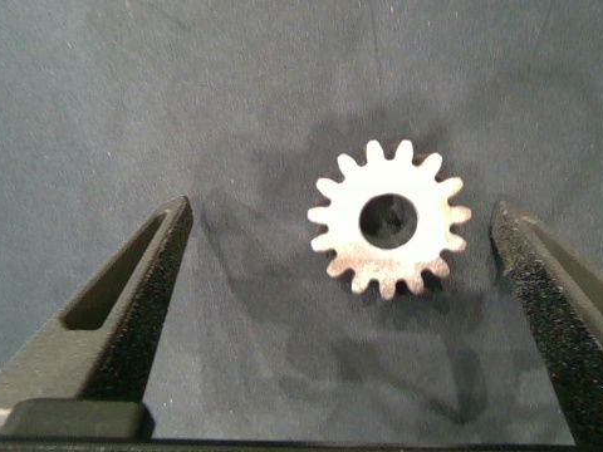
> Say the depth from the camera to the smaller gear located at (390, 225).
Estimated at 0.131 m.
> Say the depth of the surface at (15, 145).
Estimated at 0.142 m.
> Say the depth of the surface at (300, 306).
Estimated at 0.141 m.
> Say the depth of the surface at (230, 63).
Estimated at 0.131 m.
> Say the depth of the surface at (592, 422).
Estimated at 0.078 m.
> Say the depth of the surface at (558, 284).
Estimated at 0.089 m.
